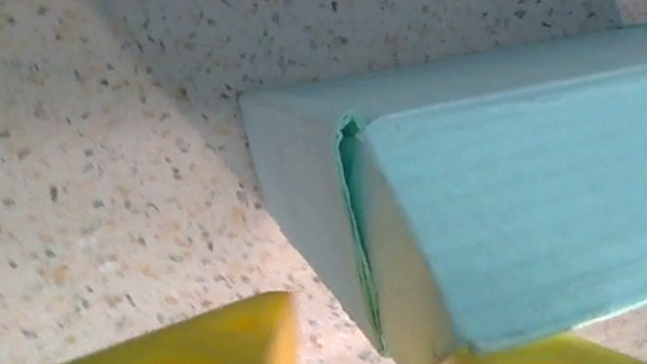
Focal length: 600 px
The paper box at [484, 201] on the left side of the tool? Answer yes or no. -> no
